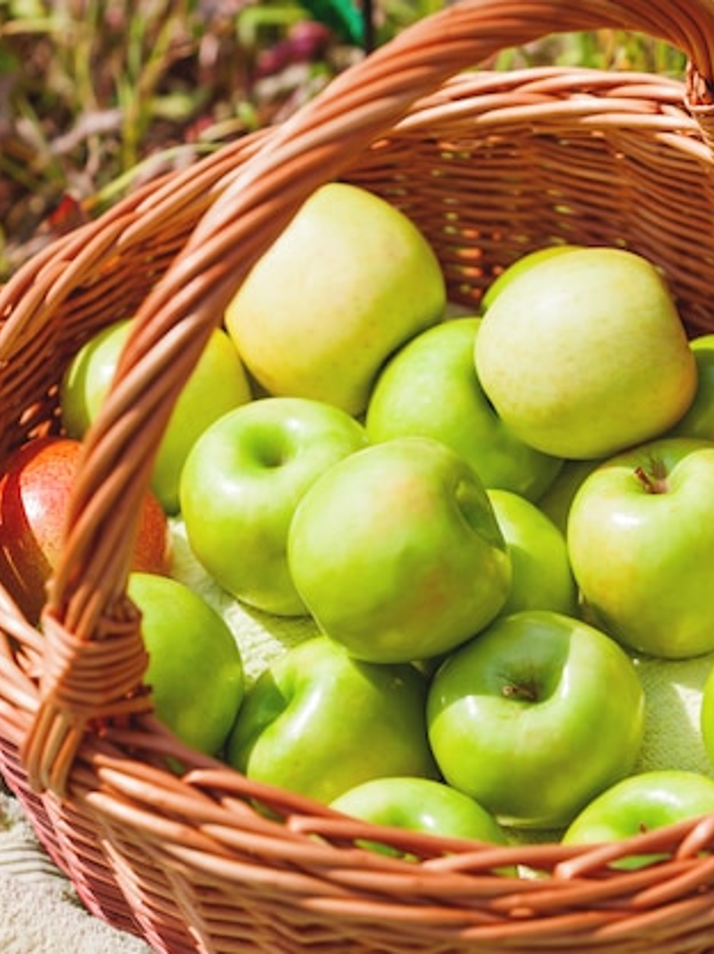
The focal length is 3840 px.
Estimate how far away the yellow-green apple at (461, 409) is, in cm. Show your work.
Opposite edges: (374, 388), (564, 464)
Physical size ~ 7.3 cm
Size in the image = sqrt((564 - 374)**2 + (464 - 388)**2) = 205 px
Distance from the camera = focal length * physical size / size in the image = 3840 * 7.3 / 205 = 136.7 cm
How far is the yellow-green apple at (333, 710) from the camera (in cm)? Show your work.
Opposite edges: (227, 751), (431, 753)
Physical size ~ 6.8 cm
Size in the image = sqrt((431 - 227)**2 + (753 - 751)**2) = 204 px
Distance from the camera = focal length * physical size / size in the image = 3840 * 6.8 / 204 = 128.0 cm
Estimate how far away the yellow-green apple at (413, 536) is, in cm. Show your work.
Opposite edges: (399, 438), (399, 663)
Physical size ~ 7.4 cm
Size in the image = 663 - 438 = 225 px
Distance from the camera = focal length * physical size / size in the image = 3840 * 7.4 / 225 = 126.3 cm
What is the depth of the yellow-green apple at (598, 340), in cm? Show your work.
Opposite edges: (473, 355), (694, 357)
Physical size ~ 7.7 cm
Size in the image = sqrt((694 - 473)**2 + (357 - 355)**2) = 221 px
Distance from the camera = focal length * physical size / size in the image = 3840 * 7.7 / 221 = 133.8 cm
